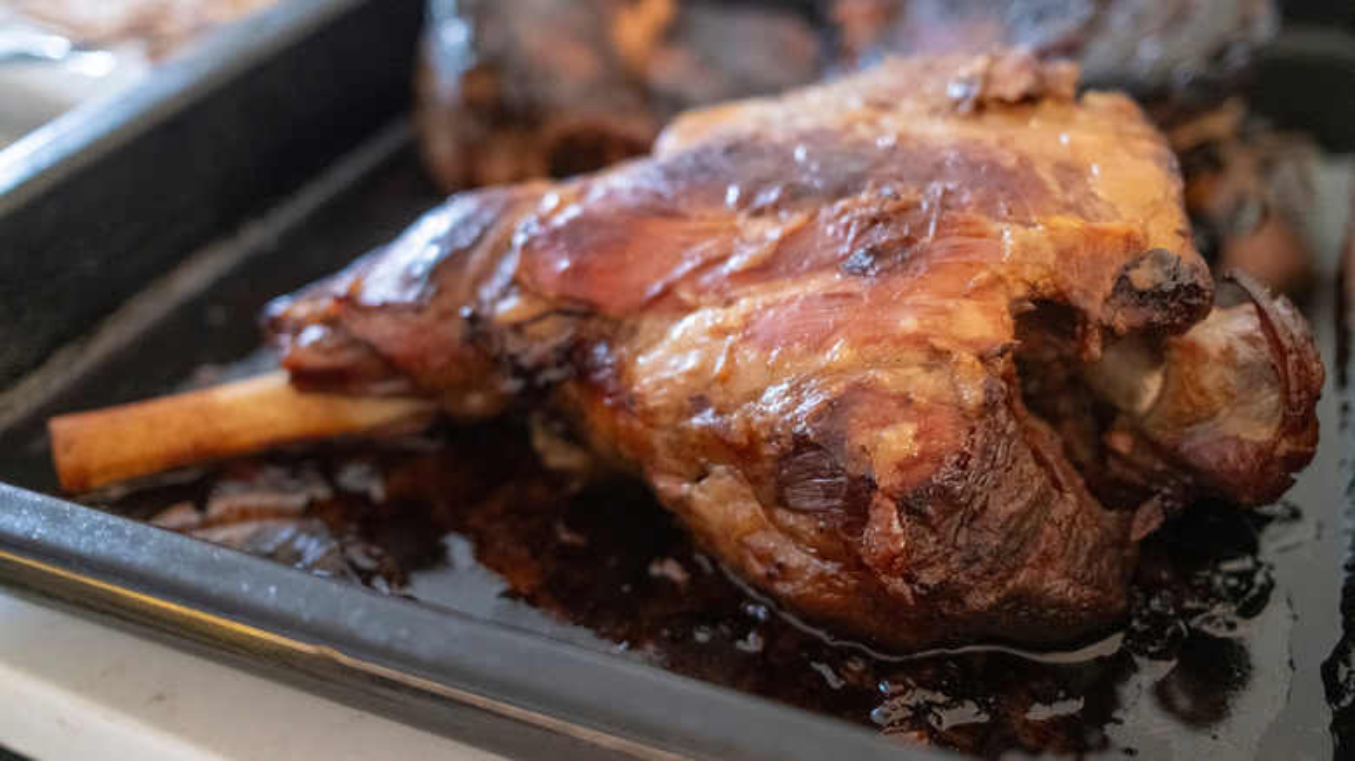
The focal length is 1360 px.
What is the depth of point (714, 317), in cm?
29.2
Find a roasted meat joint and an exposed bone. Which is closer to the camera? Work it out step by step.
Roasted meat joint: at (852, 348), depth: about 27.3 cm
Exposed bone: at (214, 428), depth: about 34.6 cm
Compare the depths: 27.3 < 34.6
Closer: roasted meat joint
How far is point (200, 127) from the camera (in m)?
0.411
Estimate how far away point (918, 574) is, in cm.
26.8
